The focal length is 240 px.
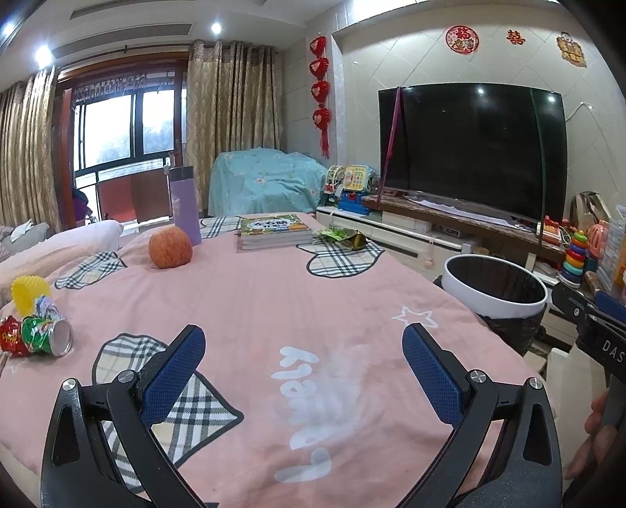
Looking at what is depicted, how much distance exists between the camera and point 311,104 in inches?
82.55

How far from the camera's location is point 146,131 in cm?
288.6

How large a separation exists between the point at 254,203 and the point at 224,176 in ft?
2.085

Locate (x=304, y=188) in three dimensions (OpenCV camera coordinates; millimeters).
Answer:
(24, -536, 1846)

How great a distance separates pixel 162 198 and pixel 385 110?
3.408 metres

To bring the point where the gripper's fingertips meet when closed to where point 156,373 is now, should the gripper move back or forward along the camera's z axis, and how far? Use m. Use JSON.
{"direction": "back", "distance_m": 0.065}

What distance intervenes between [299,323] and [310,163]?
1.881 meters

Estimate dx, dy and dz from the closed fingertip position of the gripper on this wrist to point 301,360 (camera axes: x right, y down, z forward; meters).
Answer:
(0.000, 0.066, 0.089)

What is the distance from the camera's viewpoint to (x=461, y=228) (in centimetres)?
100.3

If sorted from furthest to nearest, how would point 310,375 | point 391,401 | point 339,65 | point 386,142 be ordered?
point 339,65
point 386,142
point 310,375
point 391,401

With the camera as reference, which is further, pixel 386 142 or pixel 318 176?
pixel 318 176

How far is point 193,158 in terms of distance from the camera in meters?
2.138

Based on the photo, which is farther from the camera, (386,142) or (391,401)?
(386,142)

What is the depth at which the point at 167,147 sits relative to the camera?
10.530 ft

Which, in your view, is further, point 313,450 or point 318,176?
point 318,176

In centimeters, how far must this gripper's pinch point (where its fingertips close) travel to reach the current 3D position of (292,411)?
9.4

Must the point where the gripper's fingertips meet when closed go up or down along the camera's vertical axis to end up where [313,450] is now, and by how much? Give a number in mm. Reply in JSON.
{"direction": "down", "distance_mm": 101}

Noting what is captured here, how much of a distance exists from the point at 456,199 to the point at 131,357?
4.900 ft

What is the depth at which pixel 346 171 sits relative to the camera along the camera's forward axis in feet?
5.621

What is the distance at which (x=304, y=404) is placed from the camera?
0.170 meters

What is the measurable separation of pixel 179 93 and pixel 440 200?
2667mm

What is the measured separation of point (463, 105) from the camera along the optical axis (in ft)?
2.971

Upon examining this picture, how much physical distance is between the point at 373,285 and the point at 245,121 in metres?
2.609

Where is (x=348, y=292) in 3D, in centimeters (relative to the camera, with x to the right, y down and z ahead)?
(6.8, 5.2, 34.1)

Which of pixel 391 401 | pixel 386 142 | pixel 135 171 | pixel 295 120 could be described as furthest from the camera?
pixel 135 171

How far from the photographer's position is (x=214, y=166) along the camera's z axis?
7.262ft

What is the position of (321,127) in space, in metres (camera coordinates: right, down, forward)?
(0.181, -1.157, 1.931)
